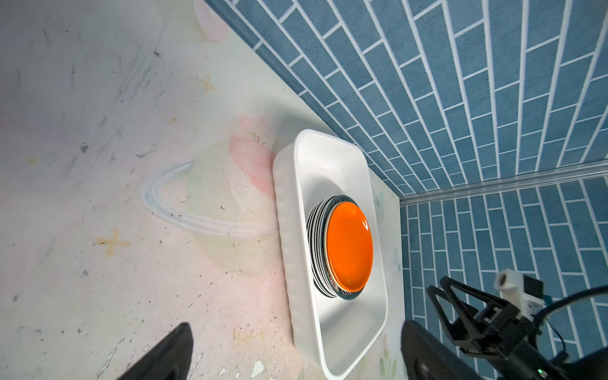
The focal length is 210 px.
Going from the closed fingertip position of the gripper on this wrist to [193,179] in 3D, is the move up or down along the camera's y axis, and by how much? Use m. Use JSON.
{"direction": "up", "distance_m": 0.083}

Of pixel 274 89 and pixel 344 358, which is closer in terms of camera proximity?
pixel 344 358

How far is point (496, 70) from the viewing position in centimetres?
37.8

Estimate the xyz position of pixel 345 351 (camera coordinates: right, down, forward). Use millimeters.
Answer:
(84, 228, 360)

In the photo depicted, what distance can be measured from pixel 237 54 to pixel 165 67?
126 millimetres

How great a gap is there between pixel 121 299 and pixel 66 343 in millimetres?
42

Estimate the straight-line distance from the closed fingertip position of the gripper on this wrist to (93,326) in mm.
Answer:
202

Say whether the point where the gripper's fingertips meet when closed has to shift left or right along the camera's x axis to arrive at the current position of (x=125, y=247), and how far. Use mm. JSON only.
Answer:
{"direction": "left", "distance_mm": 165}

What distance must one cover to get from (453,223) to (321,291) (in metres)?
0.659

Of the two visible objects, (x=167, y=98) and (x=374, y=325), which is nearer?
(x=167, y=98)

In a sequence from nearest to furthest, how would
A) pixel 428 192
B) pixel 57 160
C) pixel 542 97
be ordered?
pixel 57 160 < pixel 542 97 < pixel 428 192

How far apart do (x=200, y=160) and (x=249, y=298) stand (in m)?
0.186

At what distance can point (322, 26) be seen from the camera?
34.4 centimetres

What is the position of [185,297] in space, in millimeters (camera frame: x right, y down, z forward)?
(-124, 94, 240)

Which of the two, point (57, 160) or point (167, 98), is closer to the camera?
point (57, 160)

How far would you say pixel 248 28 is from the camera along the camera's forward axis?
14.18 inches

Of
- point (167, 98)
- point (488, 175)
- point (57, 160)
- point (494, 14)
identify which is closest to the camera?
point (57, 160)

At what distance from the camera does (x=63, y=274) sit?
0.577 ft

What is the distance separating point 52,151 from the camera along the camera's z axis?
18.1cm

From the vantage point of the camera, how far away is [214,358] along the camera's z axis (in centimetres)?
25.4

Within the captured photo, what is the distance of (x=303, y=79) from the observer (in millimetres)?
438

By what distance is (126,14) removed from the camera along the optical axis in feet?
0.766

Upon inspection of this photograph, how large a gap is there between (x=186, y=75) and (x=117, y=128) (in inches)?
4.34

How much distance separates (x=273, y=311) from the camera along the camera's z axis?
0.327 meters

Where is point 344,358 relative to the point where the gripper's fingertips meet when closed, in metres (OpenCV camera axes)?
(0.080, 0.177, 0.251)

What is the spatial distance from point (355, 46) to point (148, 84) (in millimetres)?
323

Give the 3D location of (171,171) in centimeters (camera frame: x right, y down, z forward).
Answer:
(-14.4, -3.9, 24.6)
